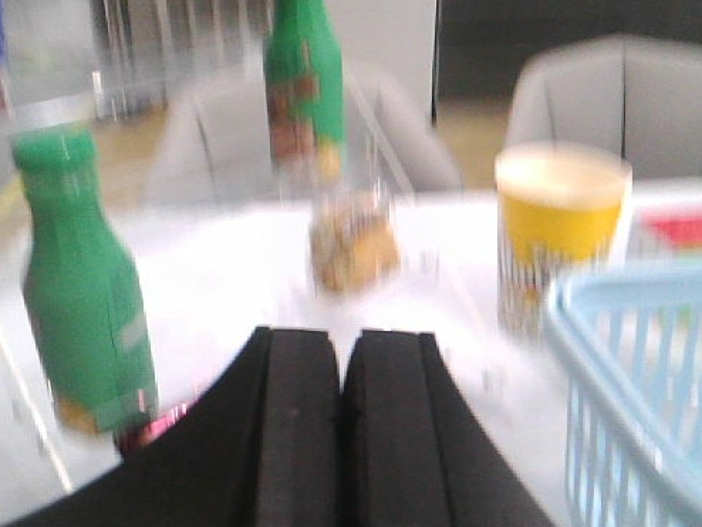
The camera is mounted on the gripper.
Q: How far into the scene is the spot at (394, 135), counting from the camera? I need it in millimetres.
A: The depth is 1096 mm.
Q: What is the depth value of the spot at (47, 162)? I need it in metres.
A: It's roughly 0.363 m from the lens.
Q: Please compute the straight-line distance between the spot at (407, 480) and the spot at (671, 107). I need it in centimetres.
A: approx 122.2 cm
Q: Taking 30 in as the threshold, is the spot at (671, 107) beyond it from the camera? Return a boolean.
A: true
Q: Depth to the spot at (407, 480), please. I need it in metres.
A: Roughly 0.079 m.
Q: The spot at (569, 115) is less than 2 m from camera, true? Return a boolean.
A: true
